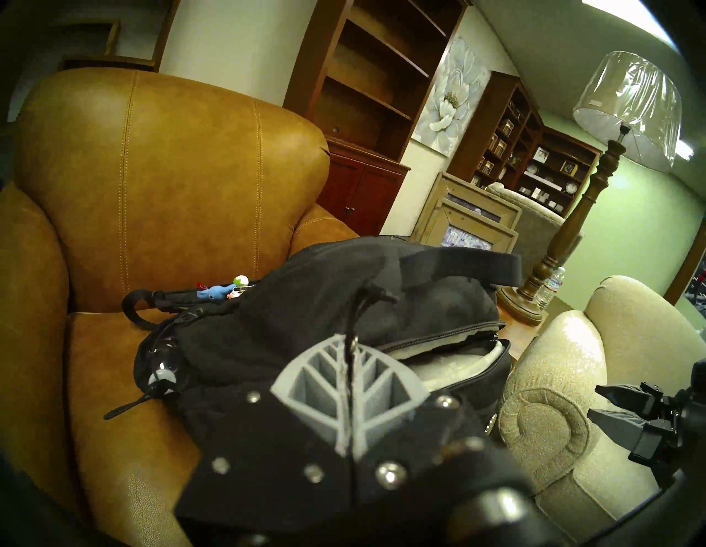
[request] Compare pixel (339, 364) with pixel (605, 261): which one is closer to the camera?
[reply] pixel (339, 364)
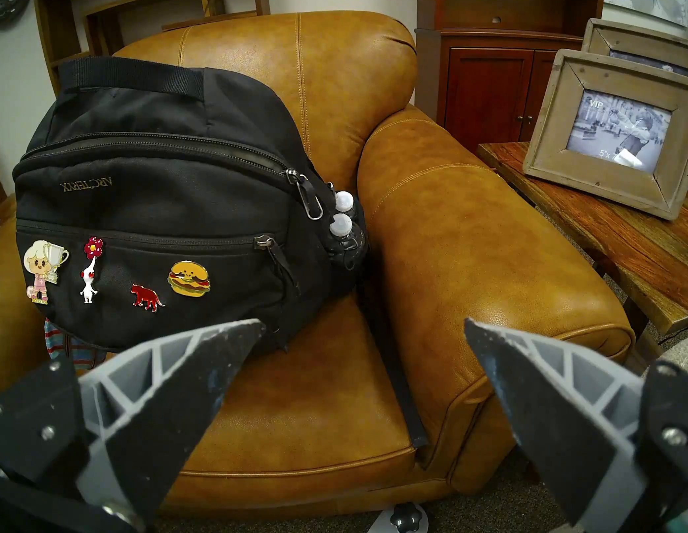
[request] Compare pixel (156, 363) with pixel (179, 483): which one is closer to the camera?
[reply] pixel (156, 363)
